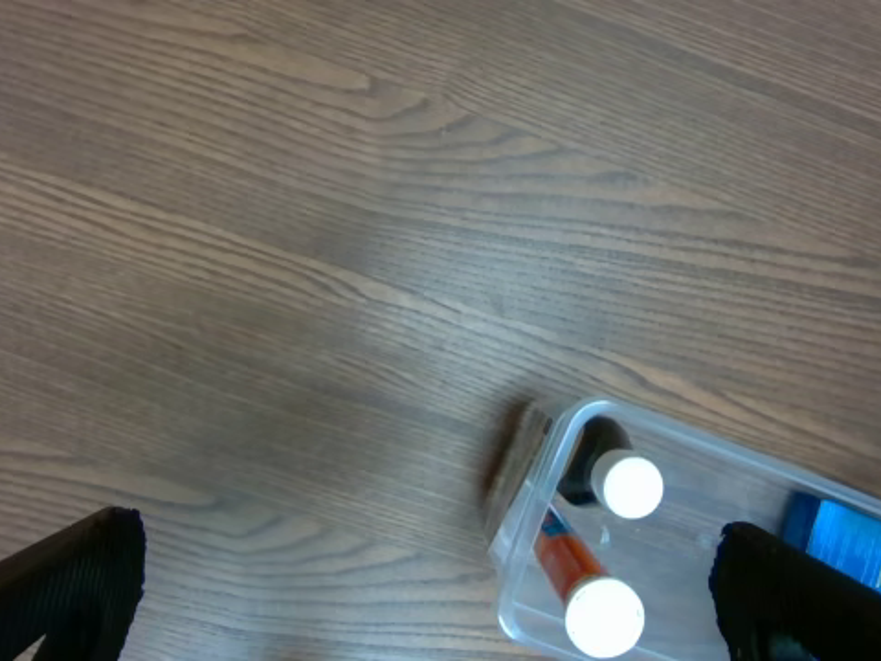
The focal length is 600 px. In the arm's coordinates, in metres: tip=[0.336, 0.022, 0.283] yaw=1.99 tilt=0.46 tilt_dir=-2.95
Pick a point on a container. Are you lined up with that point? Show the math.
Container: at (727, 485)
Where the gripper would land: (374, 382)
Error right in the image ≈ 0.244 m
Error up in the image ≈ -0.070 m
Image right, in the arm's axes = (cos(yaw), sin(yaw)) = (cos(1.99), sin(1.99)) = (-0.407, 0.913)
Image up, in the arm's axes = (-sin(yaw), cos(yaw)) = (-0.913, -0.407)
Move = error right · image right + error up · image up = 0.244 · (-0.407, 0.913) + (-0.070) · (-0.913, -0.407) = (-0.035, 0.251) m
Target = tip + move = (0.336, 0.022) + (-0.035, 0.251) = (0.301, 0.273) m
Distance to move = √((-0.035)² + 0.251²) = 0.253 m
Lined up (within 0.02 m)? 0.253 ≥ 0.02, so no
